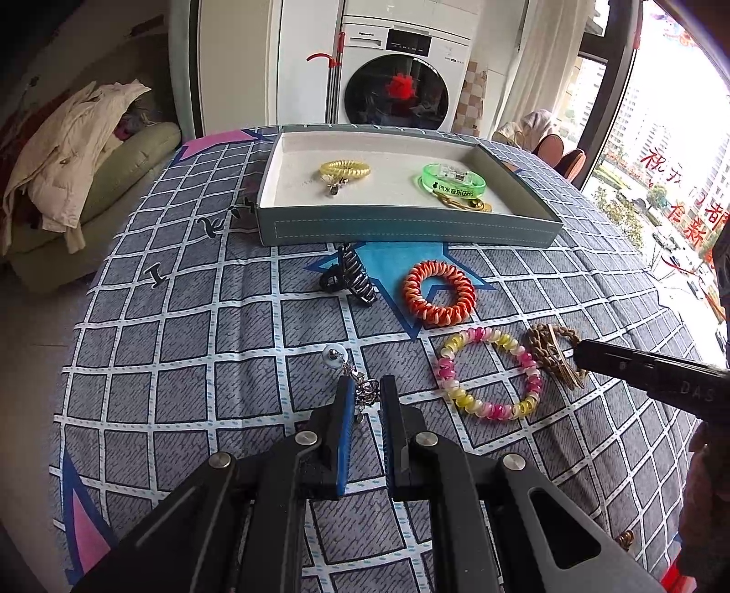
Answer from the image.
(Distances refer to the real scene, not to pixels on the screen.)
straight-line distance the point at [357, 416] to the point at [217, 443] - 3 inches.
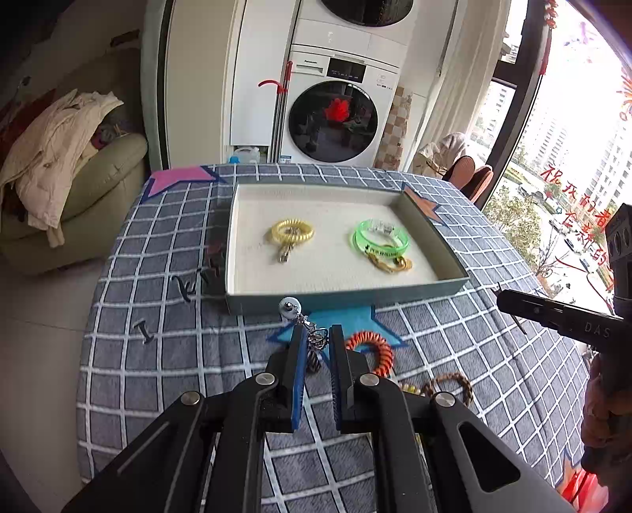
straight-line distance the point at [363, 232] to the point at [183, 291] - 10 inches.
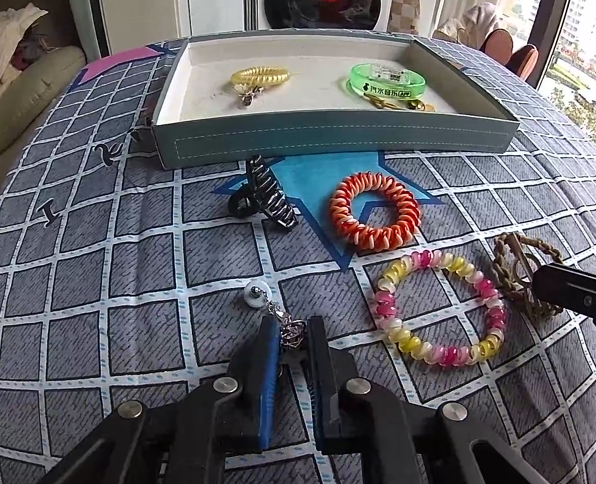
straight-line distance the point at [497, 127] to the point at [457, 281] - 6 inches.
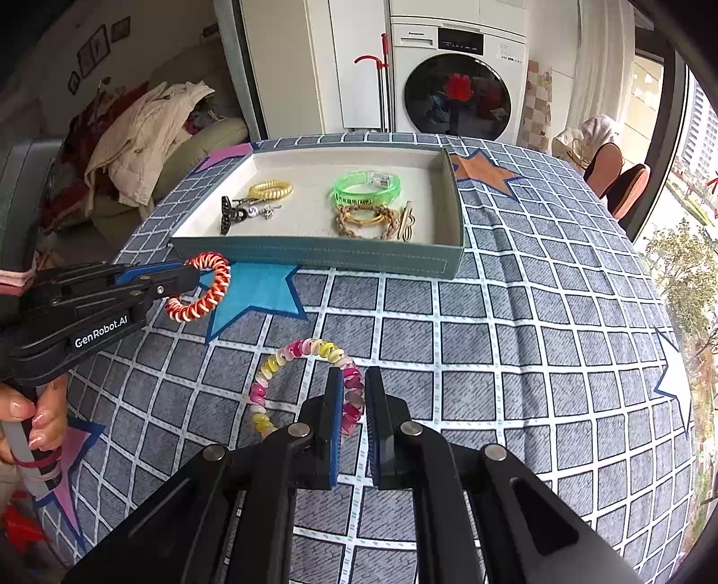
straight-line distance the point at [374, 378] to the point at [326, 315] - 4 inches.
